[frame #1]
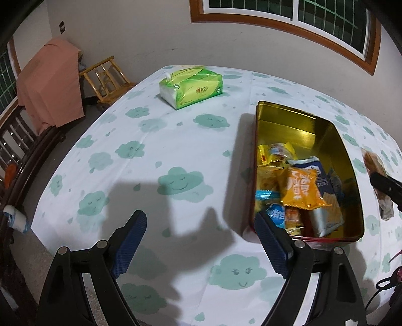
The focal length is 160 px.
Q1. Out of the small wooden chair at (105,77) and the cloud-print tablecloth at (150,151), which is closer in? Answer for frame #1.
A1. The cloud-print tablecloth

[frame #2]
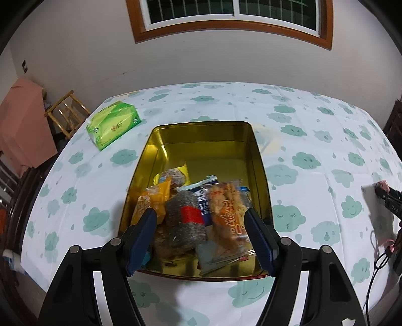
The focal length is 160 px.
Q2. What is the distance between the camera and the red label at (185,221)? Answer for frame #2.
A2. 150 mm

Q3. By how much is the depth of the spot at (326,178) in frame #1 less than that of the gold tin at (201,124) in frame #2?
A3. 92 mm

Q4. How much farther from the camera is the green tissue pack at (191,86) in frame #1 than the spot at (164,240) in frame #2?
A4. 134 mm

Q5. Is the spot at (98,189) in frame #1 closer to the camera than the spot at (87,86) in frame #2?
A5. Yes

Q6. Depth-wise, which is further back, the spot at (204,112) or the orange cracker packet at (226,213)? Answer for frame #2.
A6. The spot at (204,112)

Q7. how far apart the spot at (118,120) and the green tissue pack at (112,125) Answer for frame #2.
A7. 18 mm

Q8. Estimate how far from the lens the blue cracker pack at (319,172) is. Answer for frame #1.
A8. 177 mm

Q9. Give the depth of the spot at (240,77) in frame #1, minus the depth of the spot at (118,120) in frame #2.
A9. 109 mm

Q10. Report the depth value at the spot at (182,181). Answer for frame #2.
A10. 224 mm

